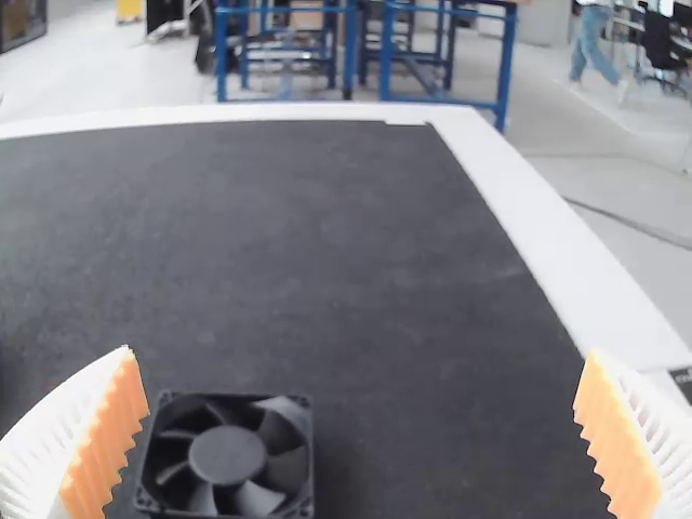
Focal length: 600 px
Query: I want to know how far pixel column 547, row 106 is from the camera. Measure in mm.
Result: about 4577mm
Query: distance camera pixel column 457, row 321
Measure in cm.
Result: about 46.9cm
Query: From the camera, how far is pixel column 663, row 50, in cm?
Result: about 547.2cm
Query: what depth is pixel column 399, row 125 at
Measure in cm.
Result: about 95.0cm
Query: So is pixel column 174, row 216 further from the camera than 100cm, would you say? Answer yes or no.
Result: no
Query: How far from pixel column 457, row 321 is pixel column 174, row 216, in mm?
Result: about 330mm
